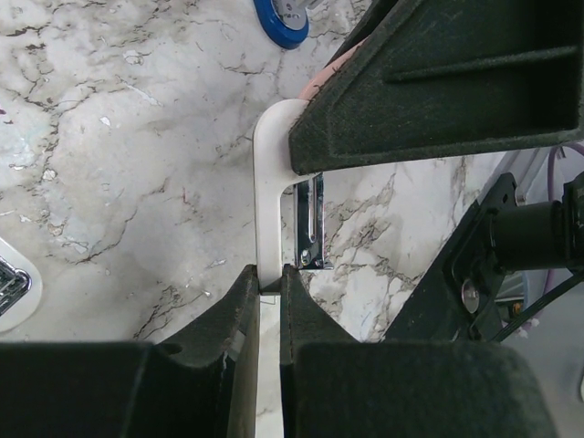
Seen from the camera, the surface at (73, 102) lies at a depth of 0.160 metres.
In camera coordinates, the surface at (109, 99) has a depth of 0.170 metres.
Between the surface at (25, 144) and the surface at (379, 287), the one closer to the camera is the surface at (25, 144).
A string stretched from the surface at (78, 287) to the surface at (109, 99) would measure 0.080 metres.
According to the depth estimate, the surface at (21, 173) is 0.145 metres from the camera.
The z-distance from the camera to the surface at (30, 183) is 0.146 metres.
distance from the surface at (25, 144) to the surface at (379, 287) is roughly 0.219 metres
